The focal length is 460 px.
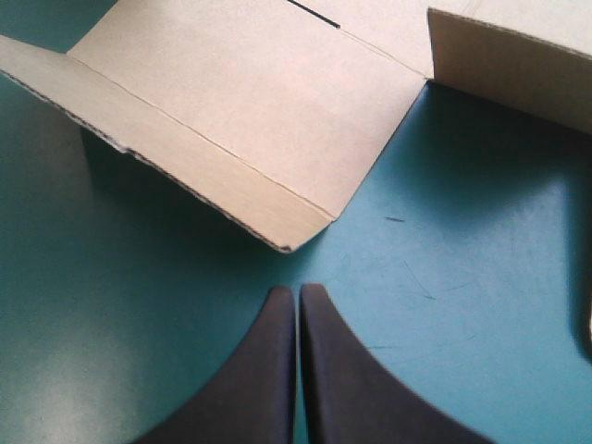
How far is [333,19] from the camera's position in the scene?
11.01 inches

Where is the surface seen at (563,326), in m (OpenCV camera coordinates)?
(0.132, 0.062, 0.224)

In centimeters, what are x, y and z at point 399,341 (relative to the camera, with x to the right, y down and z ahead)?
(5.1, 6.8, 22.0)

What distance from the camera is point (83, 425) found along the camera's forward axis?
206mm

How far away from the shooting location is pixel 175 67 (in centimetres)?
26.7

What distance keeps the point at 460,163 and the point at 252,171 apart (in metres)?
0.11

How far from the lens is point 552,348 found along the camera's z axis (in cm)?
22.1

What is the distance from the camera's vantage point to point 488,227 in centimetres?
24.0

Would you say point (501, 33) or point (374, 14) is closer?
point (501, 33)

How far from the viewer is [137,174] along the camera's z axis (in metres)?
0.25

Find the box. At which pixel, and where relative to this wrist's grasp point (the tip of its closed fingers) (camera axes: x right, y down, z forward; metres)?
(240, 111), offset (-0.031, -0.081, 0.138)

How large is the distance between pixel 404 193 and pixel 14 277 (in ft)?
0.66

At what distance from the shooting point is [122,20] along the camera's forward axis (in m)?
0.28

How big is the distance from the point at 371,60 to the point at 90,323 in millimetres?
207

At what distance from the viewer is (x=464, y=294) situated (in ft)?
0.75

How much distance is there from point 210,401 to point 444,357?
177mm
